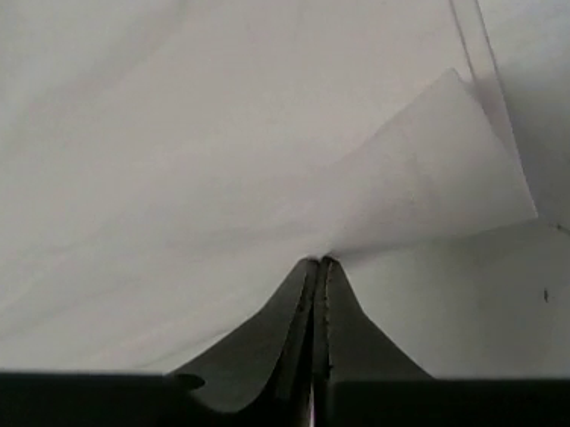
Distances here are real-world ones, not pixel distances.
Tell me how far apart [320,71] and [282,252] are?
0.228 ft

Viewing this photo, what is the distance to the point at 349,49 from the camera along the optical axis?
0.194m

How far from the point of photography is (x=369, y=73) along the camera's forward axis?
19.4 centimetres

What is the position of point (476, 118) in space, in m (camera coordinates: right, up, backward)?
(0.063, 0.031, -0.189)

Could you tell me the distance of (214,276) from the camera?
24.0 cm

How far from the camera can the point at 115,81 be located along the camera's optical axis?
0.223 m

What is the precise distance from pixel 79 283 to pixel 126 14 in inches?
4.51

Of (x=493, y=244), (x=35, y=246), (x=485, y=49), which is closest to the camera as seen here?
(x=485, y=49)

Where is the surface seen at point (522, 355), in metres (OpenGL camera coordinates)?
(0.088, -0.053, -0.212)

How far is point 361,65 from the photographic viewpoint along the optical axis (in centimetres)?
19.4

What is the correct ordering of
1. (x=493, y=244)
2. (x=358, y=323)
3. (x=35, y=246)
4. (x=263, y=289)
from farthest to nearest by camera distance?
(x=35, y=246) > (x=263, y=289) > (x=493, y=244) > (x=358, y=323)

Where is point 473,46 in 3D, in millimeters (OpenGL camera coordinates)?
(59, 53, -181)

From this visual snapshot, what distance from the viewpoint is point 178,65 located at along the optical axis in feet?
0.702

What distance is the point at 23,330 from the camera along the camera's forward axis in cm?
27.9

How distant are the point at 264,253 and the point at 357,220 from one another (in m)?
0.039

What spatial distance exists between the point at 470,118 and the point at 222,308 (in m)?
0.124

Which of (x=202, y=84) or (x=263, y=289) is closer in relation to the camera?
(x=202, y=84)

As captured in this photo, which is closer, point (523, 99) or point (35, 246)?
point (523, 99)

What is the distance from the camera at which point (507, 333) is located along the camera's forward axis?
211 mm

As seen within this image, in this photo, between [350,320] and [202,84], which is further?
[202,84]

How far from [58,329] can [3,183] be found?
0.223 ft

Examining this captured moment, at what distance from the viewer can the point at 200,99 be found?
21.6cm

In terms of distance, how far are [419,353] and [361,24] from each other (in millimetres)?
123
